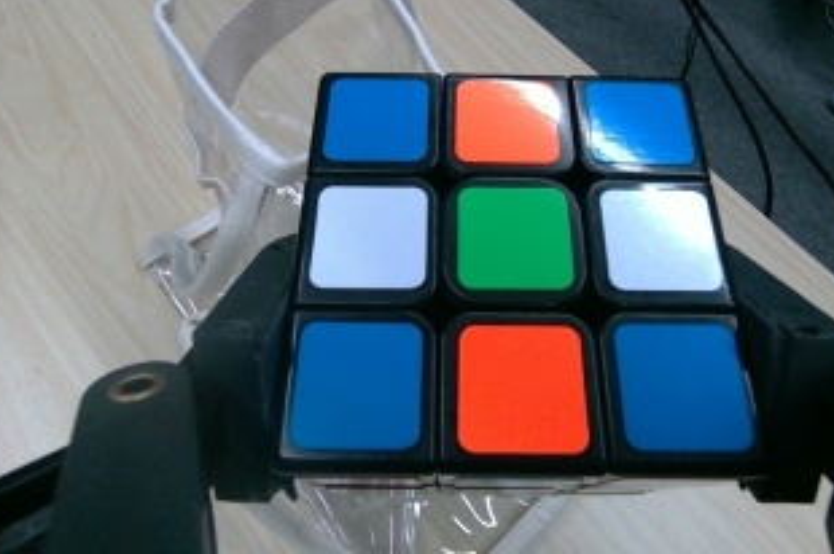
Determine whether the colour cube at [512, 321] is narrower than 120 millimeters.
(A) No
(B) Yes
B
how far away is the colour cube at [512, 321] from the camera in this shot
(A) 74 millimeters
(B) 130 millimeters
A
